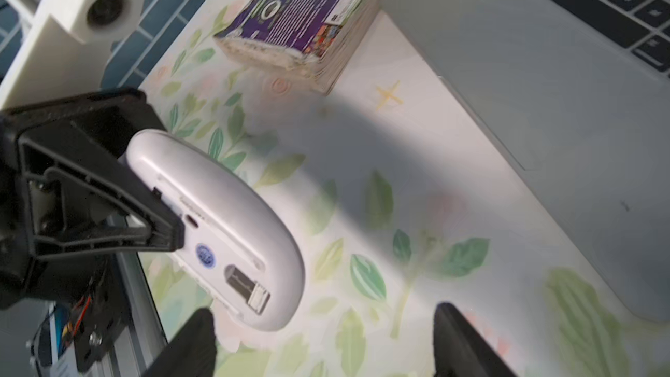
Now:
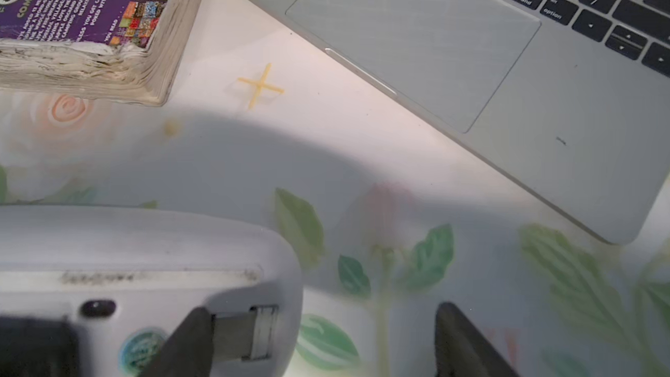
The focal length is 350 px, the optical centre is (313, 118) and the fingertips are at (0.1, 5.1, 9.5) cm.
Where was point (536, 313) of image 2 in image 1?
[535, 340]
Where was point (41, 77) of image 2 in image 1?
[269, 65]
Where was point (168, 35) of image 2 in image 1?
[337, 50]
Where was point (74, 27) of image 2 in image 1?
[291, 38]
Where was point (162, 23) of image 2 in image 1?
[336, 42]
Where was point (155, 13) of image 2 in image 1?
[333, 34]
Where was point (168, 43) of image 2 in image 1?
[336, 55]
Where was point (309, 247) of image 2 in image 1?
[380, 215]
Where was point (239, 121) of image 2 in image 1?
[366, 117]
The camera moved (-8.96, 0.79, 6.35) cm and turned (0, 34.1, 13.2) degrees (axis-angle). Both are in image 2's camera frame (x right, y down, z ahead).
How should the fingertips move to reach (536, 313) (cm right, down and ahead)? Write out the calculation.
Same point in image 1: (535, 340)
Lens distortion: small
With the camera's turn undone = (535, 340) rotated by (0, -34.1, -13.2) degrees = (339, 275)
Shift in x = 339 - 536 = -197 px
Pixels from centre = 339 - 313 = 26 px
Depth = (focal length × move right - pixels from centre × move ahead) / shift = (350 × (-8.96) - 26 × 6.35) / (-197) = (-3136 - 165.1) / (-197) = -3301.1 / (-197) = 16.8 cm
Right of the camera ≈ 10.7 cm
Down from the camera ≈ 8.7 cm
From the fingertips = (right, down, depth) - fingertips = (10.7, 8.7, 16.8) - (0.1, 5.1, 9.5) = (10.6, 3.6, 7.3) cm
Would the fingertips close on that exact spot? no
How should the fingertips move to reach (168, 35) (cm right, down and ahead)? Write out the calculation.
Same point in image 1: (337, 50)
Lens distortion: small
With the camera's turn undone = (337, 50) rotated by (0, -34.1, -13.2) degrees = (91, 62)
Shift in x = 91 - 168 = -77 px
Pixels from centre = 91 - 313 = -222 px
Depth = (focal length × move right - pixels from centre × move ahead) / shift = (350 × (-8.96) - (-222) × 6.35) / (-77) = (-3136 - (-1409.7)) / (-77) = -1726.3 / (-77) = 22.4 cm
Right of the camera ≈ -9.4 cm
Down from the camera ≈ -5.0 cm
From the fingertips = (right, down, depth) - fingertips = (-9.4, -5.0, 22.4) - (0.1, 5.1, 9.5) = (-9.5, -10.1, 12.9) cm
Would the fingertips close on that exact spot? no
